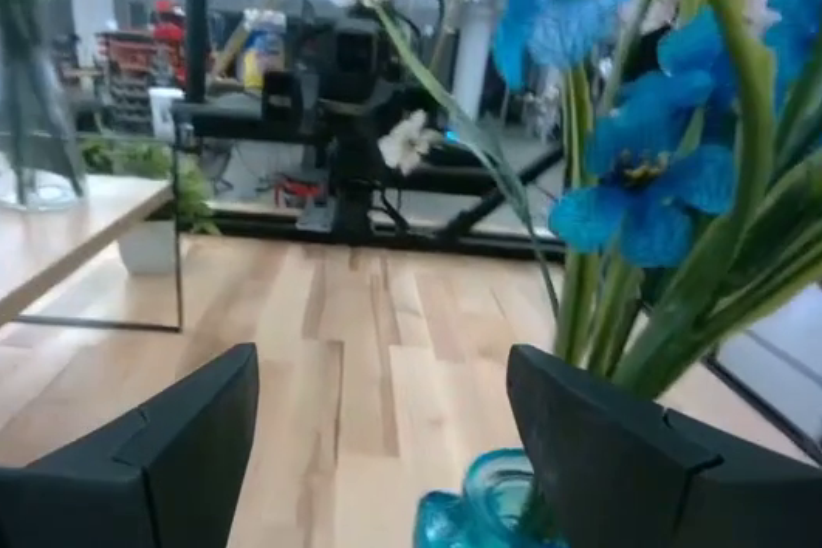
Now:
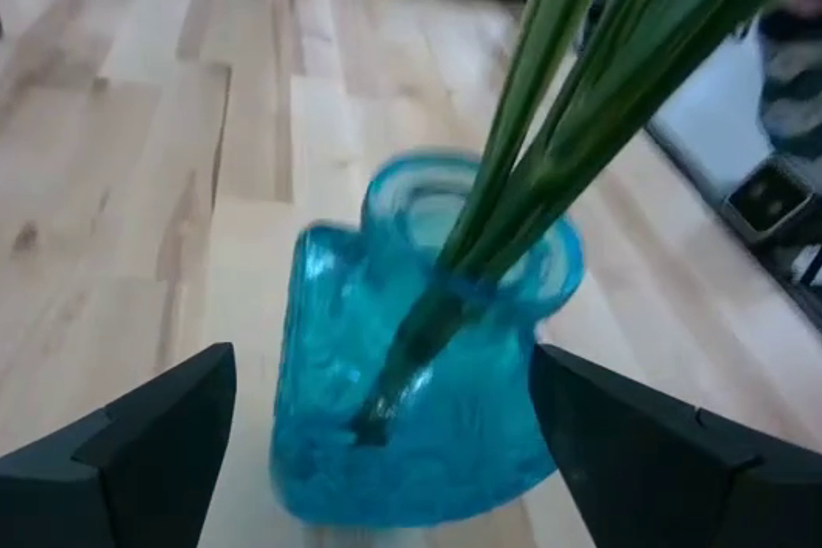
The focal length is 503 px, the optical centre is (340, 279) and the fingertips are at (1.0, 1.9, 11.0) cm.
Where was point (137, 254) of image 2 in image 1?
[278, 504]
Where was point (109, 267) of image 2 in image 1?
[257, 514]
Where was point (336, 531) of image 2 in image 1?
out of view
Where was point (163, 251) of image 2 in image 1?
[300, 501]
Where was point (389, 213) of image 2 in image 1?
[482, 492]
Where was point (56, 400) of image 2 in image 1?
out of view
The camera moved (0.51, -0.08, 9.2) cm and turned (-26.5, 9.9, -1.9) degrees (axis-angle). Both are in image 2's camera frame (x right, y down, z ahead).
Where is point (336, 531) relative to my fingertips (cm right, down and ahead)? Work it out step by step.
In image 1: out of view, so can't triangulate
Depth by eye ≈ 20.1 cm
Right of the camera = (x − centre x) × depth / focal length = (336 − 340) × 20.1 / 503 = -0.2 cm
Down from the camera = (y − centre y) × depth / focal length = (531 − 279) × 20.1 / 503 = 10.1 cm
From the fingertips = (right, down, depth) − fingertips = (-0.2, 10.1, 20.1) − (1.0, 1.9, 11.0) = (-1.2, 8.2, 9.1) cm
Between the fingers? no
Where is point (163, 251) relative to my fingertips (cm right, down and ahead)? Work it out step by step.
In image 1: (300, 501)
Lens distortion: small
With the camera's turn undone = (300, 501) rotated by (26.5, -9.9, 1.9) degrees = (213, 255)
Shift in x = 213 − 163 = 50 px
Pixels from centre = 213 − 340 = -127 px
Depth = (focal length × move right − pixels from centre × move ahead) / shift = (503 × 0.51 − (-127) × 9.2) / 50 = (256.53 − (-1168.4)) / 50 = 1424.93 / 50 = 28.5 cm
Right of the camera = (x − centre x) × depth / focal length = (163 − 340) × 28.5 / 503 = -10.0 cm
Down from the camera = (y − centre y) × depth / focal length = (251 − 279) × 28.5 / 503 = -1.6 cm
From the fingertips = (right, down, depth) − fingertips = (-10.0, -1.6, 28.5) − (1.0, 1.9, 11.0) = (-11.0, -3.5, 17.5) cm
Between the fingers? no
